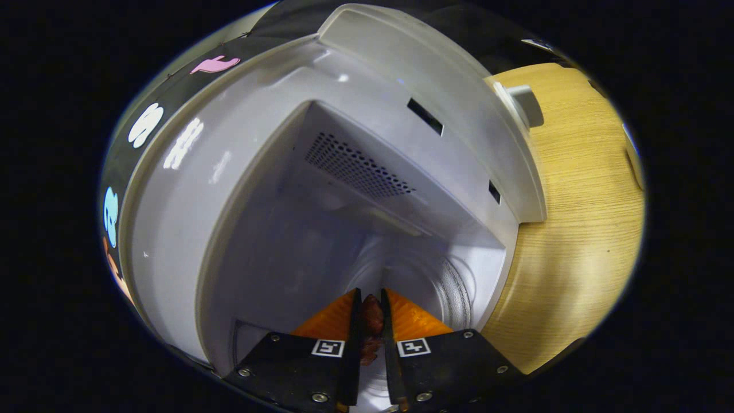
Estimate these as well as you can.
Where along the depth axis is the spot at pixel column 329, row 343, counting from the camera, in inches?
Its depth is about 2.3in.
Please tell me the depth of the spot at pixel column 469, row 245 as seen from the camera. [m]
The spot at pixel column 469, row 245 sits about 0.165m away.
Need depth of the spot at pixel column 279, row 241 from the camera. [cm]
It's 19.6cm away.
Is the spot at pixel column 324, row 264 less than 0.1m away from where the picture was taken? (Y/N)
N.
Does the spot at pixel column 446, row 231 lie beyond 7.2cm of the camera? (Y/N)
Y.
